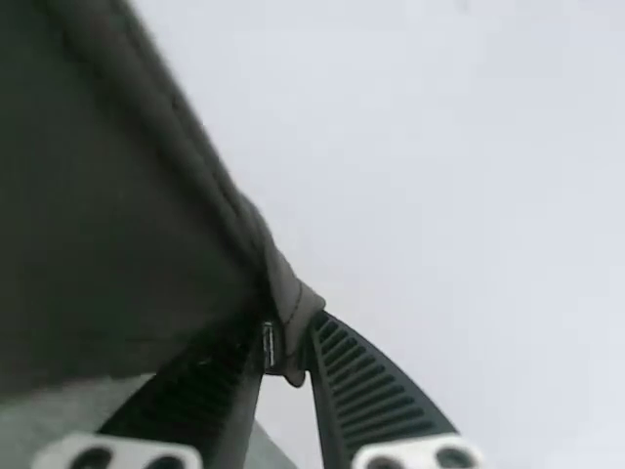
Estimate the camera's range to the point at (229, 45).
The point at (229, 45) appears at a camera distance of 32.0 cm.
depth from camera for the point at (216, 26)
Measured from the camera, the point at (216, 26) is 31.8 cm away.
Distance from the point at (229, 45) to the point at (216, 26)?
The 3D distance between the point at (216, 26) and the point at (229, 45) comes to 1.5 cm.
